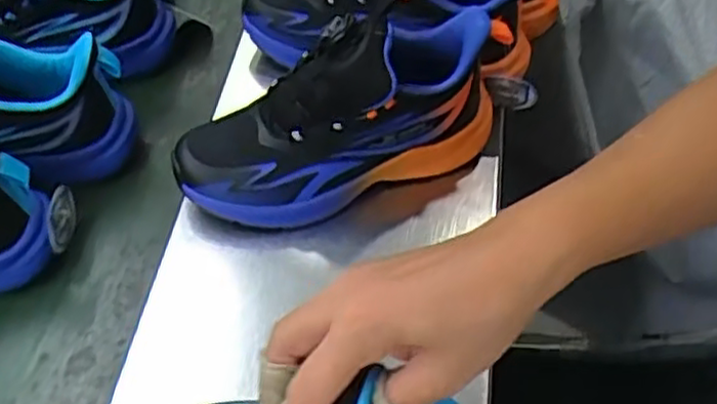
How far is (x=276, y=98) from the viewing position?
52.6 cm

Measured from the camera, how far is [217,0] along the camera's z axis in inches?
29.54

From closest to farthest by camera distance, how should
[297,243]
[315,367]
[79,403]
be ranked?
[315,367] < [79,403] < [297,243]

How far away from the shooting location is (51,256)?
541mm

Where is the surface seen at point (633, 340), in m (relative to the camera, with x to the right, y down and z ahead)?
(0.417, 0.211, 1.130)

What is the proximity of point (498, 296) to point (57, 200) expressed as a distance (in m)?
0.361

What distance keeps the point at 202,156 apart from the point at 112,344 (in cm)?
14.6

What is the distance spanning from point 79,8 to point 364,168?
28.9cm

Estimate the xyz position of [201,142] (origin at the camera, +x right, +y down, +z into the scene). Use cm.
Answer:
(-11.3, -4.3, 53.0)

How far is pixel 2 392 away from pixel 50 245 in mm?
106

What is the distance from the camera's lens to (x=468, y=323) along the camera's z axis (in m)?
0.306

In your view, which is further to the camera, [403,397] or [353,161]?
[353,161]

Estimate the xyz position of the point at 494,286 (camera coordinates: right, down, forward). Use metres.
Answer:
(0.056, 0.035, 0.308)

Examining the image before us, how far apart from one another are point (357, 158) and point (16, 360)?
277 millimetres

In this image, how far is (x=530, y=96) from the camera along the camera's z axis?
59.0cm

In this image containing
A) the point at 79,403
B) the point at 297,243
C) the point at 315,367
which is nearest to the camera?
the point at 315,367

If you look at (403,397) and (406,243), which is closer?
(403,397)

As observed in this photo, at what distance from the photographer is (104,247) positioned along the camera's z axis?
0.568 m

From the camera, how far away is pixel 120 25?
0.636m

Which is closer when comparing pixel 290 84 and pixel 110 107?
pixel 290 84

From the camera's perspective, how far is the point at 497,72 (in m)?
0.601

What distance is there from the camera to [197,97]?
2.198ft

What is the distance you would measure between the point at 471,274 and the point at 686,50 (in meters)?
0.806
